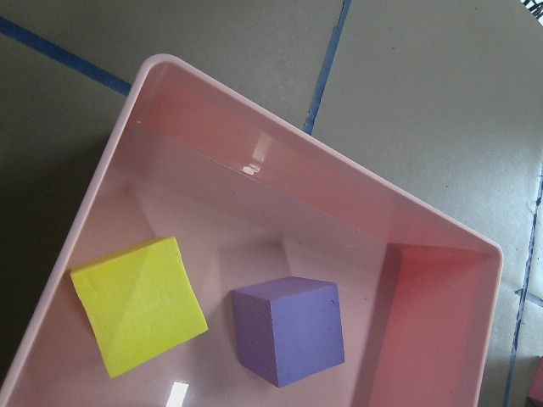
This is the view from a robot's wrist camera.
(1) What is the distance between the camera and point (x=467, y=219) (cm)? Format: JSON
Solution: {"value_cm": 49}
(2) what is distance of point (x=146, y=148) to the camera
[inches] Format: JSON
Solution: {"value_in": 12}
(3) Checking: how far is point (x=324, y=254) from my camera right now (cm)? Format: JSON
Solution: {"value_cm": 37}
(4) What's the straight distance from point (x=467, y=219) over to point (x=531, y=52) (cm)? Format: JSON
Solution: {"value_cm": 30}
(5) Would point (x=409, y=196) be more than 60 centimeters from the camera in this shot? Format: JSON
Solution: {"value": false}
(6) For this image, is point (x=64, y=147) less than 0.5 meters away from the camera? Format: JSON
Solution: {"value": true}
